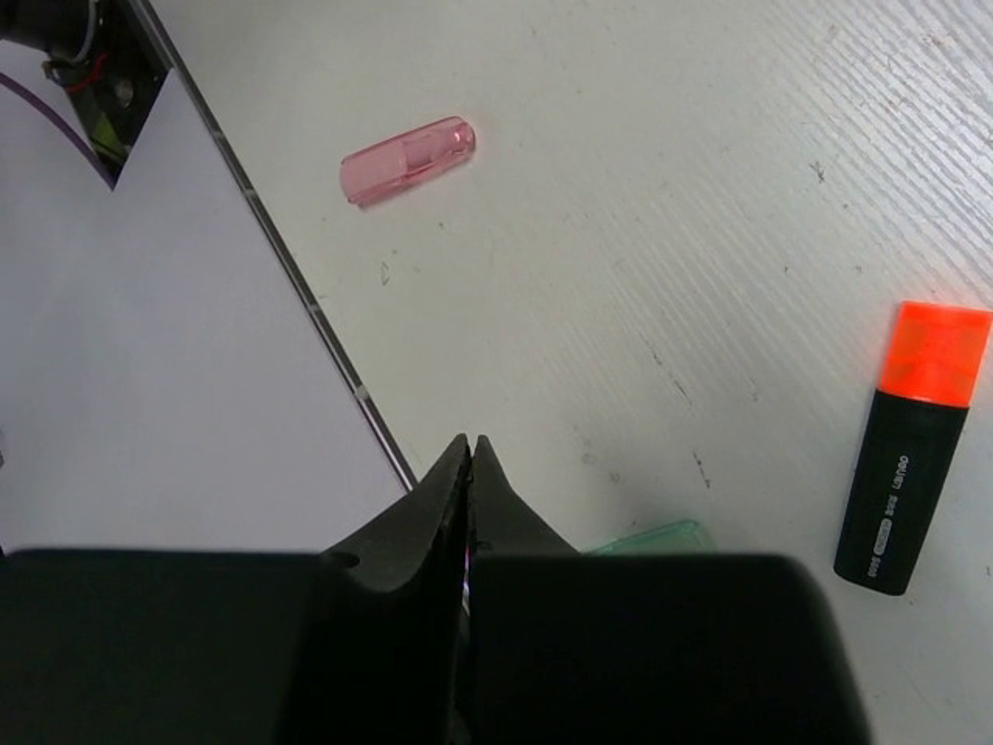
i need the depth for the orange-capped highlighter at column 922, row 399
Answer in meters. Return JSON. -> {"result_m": 0.204}
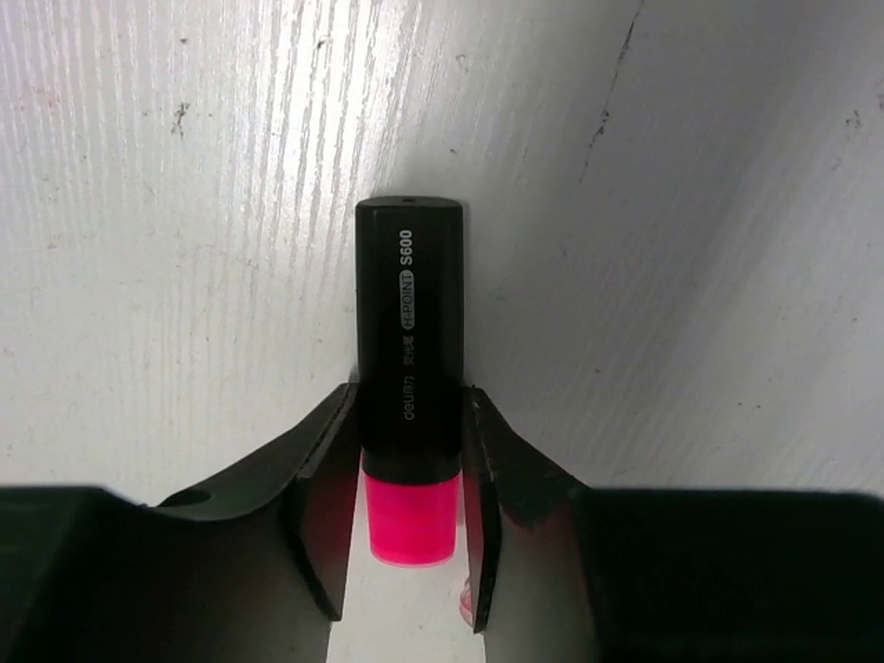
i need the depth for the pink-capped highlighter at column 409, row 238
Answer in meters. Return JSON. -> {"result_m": 0.120}
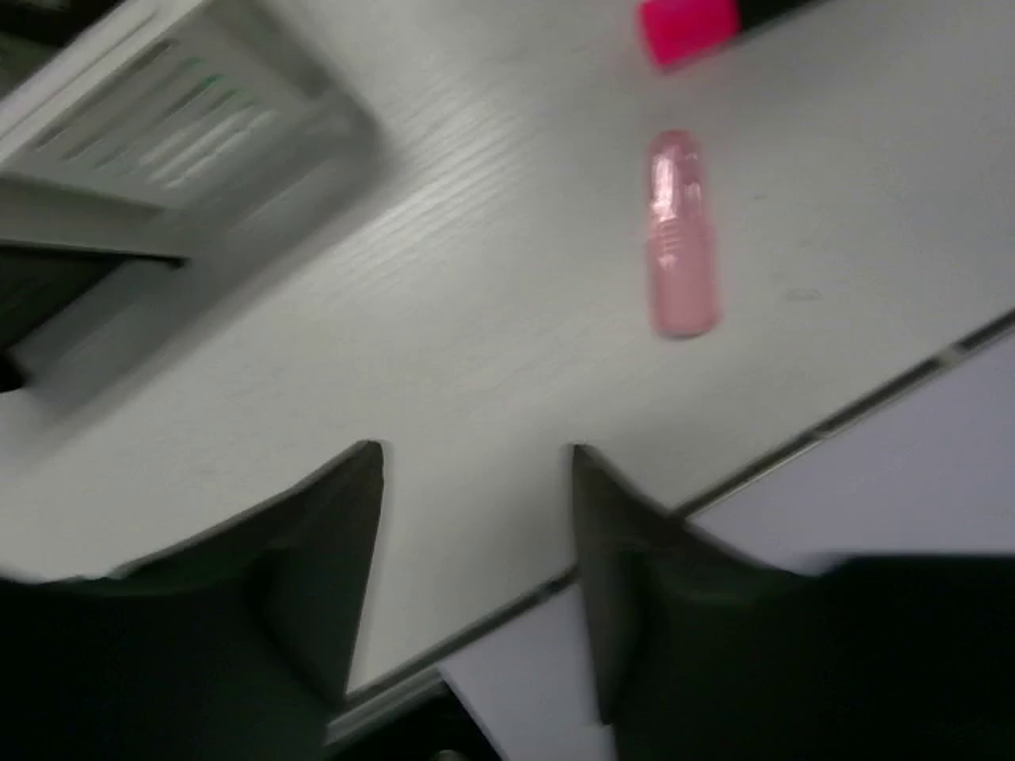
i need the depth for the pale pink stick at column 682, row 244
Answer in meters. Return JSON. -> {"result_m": 0.262}
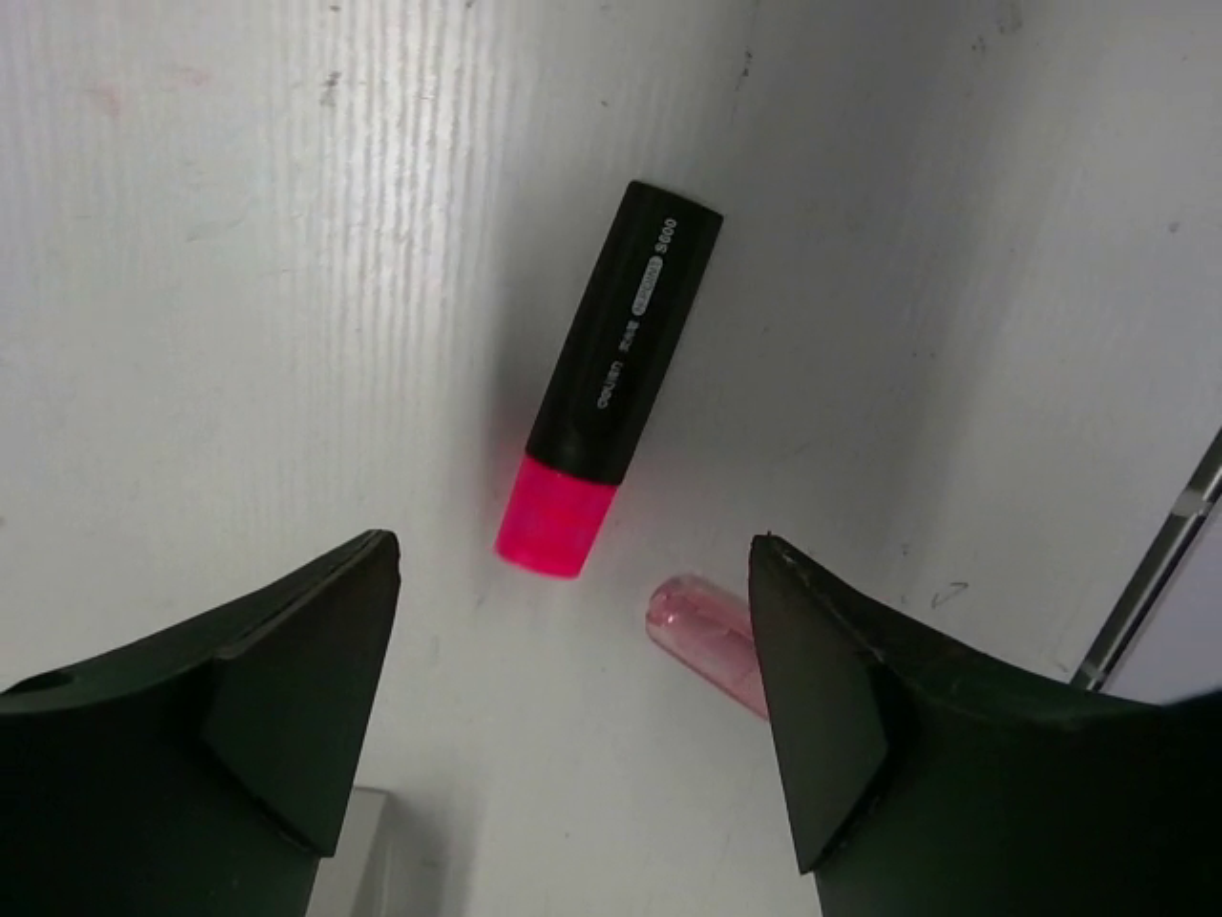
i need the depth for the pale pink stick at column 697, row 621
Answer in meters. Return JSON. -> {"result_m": 0.223}
